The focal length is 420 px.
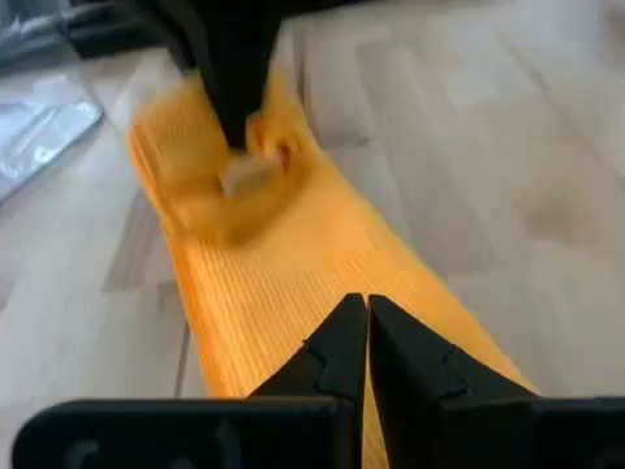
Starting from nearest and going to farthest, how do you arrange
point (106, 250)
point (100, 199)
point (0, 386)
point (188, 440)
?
point (188, 440) < point (0, 386) < point (106, 250) < point (100, 199)

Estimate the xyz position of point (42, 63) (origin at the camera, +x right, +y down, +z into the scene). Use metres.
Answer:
(-0.249, -0.158, 0.396)

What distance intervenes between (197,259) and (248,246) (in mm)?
20

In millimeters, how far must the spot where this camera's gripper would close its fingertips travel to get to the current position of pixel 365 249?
47

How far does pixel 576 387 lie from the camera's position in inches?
4.66

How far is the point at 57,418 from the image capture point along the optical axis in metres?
0.035

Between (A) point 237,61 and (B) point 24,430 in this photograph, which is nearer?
(B) point 24,430

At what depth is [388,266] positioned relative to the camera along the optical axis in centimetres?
14.6

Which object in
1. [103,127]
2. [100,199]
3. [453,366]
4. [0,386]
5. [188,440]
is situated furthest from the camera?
[103,127]

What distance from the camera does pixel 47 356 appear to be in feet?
0.533

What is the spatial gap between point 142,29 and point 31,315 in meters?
0.282

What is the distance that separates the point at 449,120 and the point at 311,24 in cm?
18.3

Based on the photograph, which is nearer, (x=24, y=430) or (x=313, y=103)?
(x=24, y=430)

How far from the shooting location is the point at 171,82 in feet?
1.040

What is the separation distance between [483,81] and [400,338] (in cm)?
21.1

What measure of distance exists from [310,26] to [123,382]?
0.982 feet

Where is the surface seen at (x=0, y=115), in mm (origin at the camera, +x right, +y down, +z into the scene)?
(-241, -92, 332)

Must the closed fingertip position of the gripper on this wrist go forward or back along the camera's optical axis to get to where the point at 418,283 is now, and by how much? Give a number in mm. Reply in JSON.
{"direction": "forward", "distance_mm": 31}

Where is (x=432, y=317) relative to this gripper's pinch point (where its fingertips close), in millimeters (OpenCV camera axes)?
(24, 6, 20)

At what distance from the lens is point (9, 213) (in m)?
0.236

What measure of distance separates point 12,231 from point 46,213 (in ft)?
0.059

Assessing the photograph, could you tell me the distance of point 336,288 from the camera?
144mm

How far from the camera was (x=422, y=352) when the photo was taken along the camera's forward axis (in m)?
0.072

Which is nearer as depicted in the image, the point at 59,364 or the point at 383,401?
the point at 383,401

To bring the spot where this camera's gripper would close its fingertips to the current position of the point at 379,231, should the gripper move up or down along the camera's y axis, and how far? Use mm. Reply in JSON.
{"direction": "up", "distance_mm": 21}

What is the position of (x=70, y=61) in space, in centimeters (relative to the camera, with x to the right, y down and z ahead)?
(-21.8, -15.6, 38.7)

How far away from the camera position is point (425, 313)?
0.131 meters
